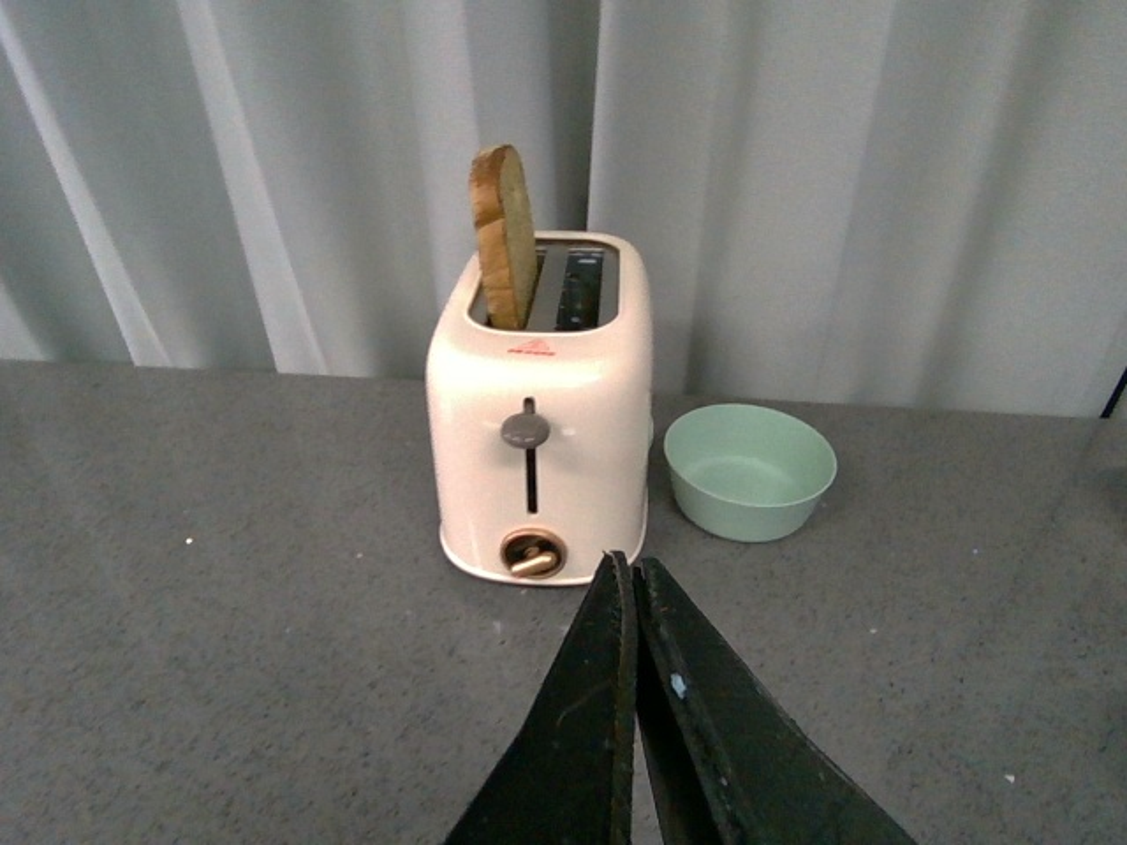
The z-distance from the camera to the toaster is 35.1 cm.
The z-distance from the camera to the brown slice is 39.1 cm.
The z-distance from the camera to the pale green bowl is 55.3 cm.
